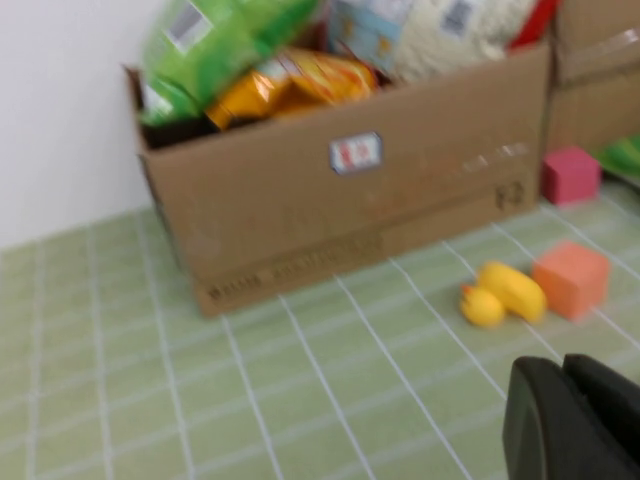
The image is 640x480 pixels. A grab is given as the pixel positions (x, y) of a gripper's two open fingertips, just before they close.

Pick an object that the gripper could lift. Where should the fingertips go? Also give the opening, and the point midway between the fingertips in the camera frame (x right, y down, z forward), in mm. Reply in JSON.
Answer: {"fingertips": [[455, 286], [559, 330]], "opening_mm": 81, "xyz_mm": [132, 42, 430]}

